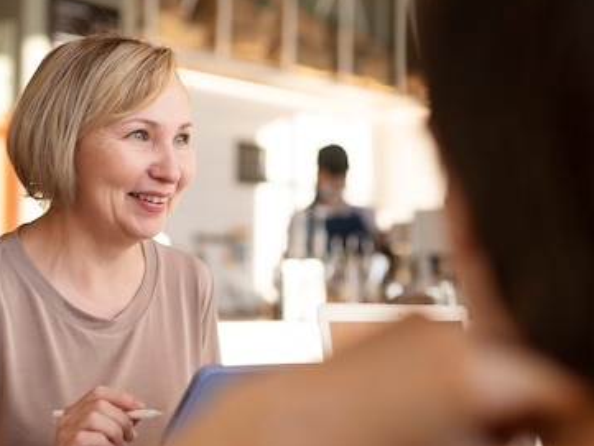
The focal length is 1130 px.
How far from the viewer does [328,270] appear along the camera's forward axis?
4.01 meters

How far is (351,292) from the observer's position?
13.0 ft

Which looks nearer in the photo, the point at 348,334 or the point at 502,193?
the point at 502,193

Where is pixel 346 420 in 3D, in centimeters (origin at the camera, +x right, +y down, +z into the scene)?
(2, 7, 42)

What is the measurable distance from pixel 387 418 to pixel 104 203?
60.9 inches

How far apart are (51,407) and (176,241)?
5.42 meters

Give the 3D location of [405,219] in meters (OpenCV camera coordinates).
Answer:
(0.81, -0.02, 8.38)

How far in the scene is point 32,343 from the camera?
1.79m

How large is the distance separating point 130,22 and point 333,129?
2547 millimetres

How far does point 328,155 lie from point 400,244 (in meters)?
1.97

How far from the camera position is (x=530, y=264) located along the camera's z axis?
1.36ft

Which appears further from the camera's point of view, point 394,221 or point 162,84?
point 394,221

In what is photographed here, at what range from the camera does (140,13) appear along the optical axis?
6859 millimetres

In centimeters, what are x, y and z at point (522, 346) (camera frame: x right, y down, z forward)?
(9, 5, 43)

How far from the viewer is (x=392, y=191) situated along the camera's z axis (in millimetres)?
9235

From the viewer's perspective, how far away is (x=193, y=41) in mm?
6896

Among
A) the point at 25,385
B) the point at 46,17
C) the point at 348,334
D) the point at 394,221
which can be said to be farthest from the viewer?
the point at 394,221

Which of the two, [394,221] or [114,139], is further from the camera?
[394,221]

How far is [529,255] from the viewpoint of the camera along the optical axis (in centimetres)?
42

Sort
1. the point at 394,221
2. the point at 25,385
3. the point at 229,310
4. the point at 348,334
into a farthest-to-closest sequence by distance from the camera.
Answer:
1. the point at 394,221
2. the point at 229,310
3. the point at 25,385
4. the point at 348,334

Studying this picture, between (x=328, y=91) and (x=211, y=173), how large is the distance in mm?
1260

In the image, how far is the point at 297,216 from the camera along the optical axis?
529 centimetres

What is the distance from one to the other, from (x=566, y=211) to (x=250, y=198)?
7.43 meters
